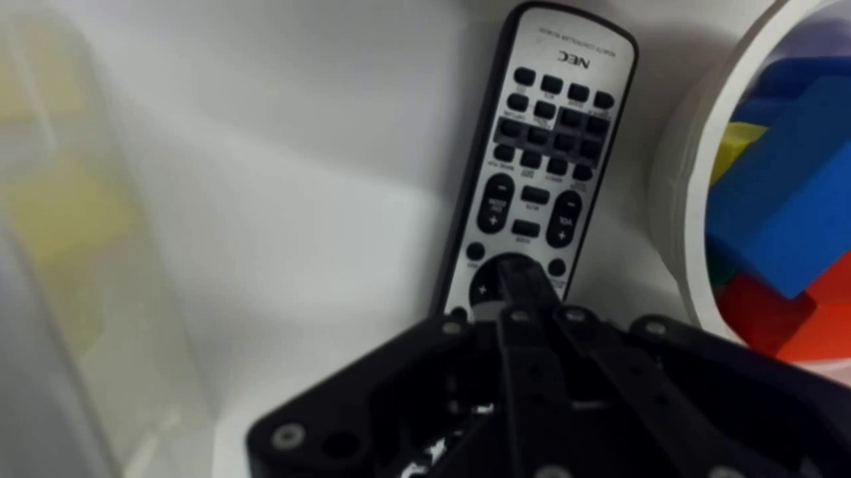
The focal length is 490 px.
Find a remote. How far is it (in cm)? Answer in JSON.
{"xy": [546, 183], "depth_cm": 17.6}
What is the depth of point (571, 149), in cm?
17.4
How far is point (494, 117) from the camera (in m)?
0.167
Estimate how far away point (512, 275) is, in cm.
15.3
